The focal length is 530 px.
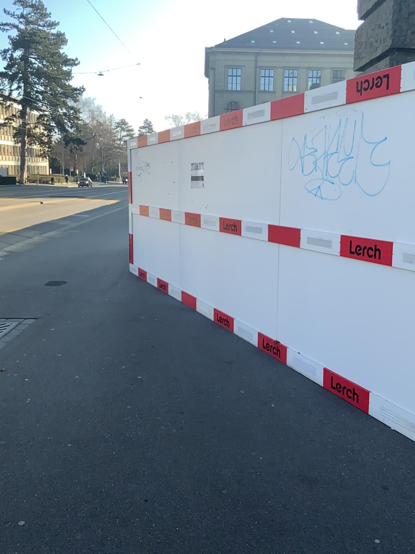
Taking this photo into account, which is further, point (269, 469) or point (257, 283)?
point (257, 283)

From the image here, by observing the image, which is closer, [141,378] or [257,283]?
[141,378]

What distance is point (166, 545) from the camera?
225cm

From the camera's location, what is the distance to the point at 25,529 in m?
2.36

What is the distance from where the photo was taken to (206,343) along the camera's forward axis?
4841 millimetres

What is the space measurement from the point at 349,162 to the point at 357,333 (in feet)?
3.72

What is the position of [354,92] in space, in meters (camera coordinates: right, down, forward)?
(0.94, -1.17, 3.35)

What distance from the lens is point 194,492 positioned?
2.63 metres

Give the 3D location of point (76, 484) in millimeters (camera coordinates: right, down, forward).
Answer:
(-657, 1036, 2706)

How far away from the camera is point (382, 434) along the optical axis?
3239mm

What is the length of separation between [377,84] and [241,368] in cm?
232

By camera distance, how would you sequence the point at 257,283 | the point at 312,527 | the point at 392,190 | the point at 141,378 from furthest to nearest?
1. the point at 257,283
2. the point at 141,378
3. the point at 392,190
4. the point at 312,527

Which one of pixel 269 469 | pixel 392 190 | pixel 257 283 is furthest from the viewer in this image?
pixel 257 283

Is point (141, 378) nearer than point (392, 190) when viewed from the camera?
No

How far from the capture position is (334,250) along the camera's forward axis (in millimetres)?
3717

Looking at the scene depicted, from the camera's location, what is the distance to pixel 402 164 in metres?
3.03

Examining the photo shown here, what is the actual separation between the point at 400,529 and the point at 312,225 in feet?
7.24

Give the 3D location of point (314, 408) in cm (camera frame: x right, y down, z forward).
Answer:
(72, 88, 358)

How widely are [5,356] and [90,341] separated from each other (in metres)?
0.73

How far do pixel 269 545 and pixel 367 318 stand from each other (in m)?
1.68

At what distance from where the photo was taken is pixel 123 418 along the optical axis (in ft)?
11.3

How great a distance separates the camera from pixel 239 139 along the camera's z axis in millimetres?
4858

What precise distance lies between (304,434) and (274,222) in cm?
185
